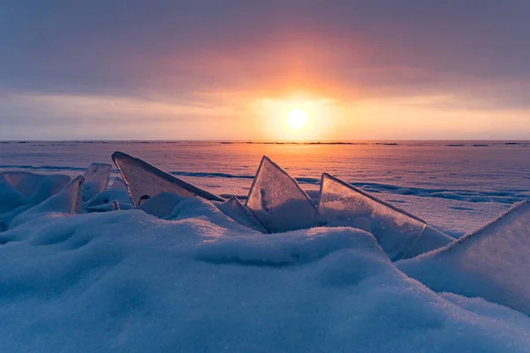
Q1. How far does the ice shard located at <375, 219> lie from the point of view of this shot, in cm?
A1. That's 301.6 centimetres.

